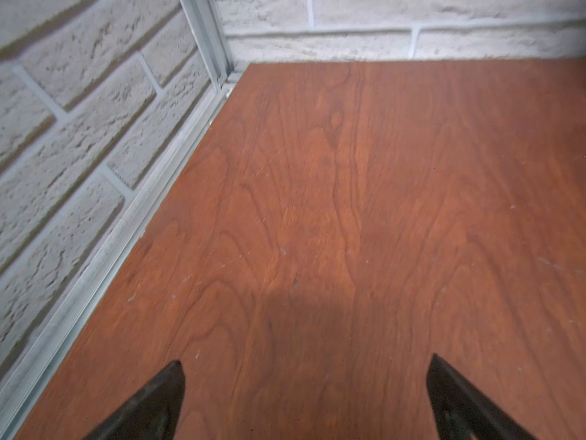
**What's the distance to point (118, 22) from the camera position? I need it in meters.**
About 0.253 m.

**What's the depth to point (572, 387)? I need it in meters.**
The camera is 0.117 m from point (572, 387).

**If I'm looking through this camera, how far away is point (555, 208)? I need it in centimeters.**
Depth: 16.9 cm.

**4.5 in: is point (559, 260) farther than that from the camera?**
yes

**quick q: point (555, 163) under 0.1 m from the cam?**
no

